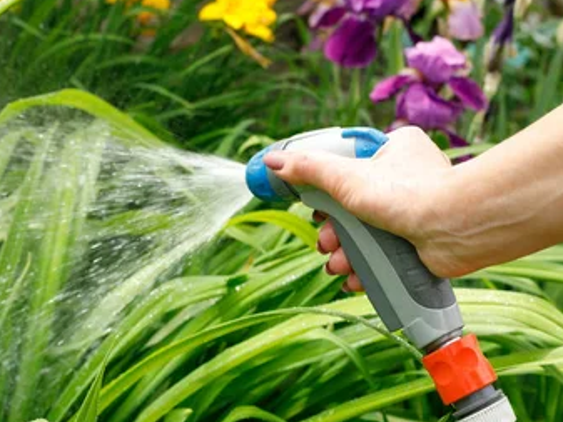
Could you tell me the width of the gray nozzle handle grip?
Roughly 3.8 cm
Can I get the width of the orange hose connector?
Roughly 3.3 cm
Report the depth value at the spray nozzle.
Roughly 107.8 cm
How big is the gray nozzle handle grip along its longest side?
Roughly 11.5 cm
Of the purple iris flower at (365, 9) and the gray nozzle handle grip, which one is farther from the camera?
The purple iris flower
